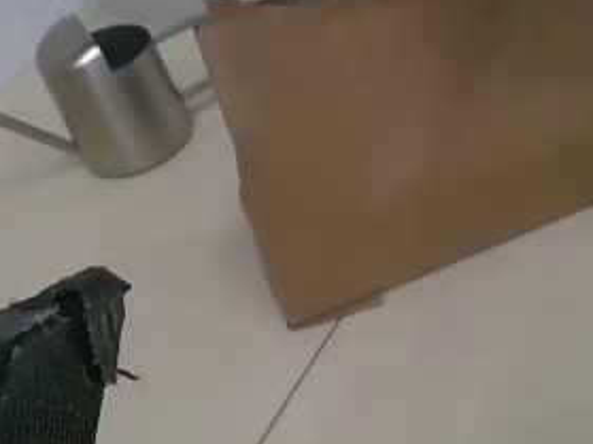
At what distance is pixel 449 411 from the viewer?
1.087 feet

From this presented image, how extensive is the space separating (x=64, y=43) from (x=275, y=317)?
225 mm

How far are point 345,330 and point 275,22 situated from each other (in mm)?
144

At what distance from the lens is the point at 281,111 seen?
13.20 inches

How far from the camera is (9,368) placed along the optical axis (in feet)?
0.240

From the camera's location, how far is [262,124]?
0.337 metres

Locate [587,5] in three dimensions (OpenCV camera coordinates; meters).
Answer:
(0.119, -0.089, 0.337)

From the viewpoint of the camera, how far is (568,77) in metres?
0.354

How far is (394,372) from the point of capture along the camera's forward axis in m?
0.354

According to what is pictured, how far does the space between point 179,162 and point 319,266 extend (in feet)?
0.621

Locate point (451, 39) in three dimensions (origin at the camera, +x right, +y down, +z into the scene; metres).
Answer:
(0.062, -0.073, 0.334)

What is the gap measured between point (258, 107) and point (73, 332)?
25.0 cm

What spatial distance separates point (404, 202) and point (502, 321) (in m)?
0.067

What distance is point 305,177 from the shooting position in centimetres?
35.2

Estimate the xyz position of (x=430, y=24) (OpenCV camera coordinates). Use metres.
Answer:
(0.053, -0.077, 0.328)

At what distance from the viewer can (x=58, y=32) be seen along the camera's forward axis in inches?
20.19

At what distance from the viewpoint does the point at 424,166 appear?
0.362m
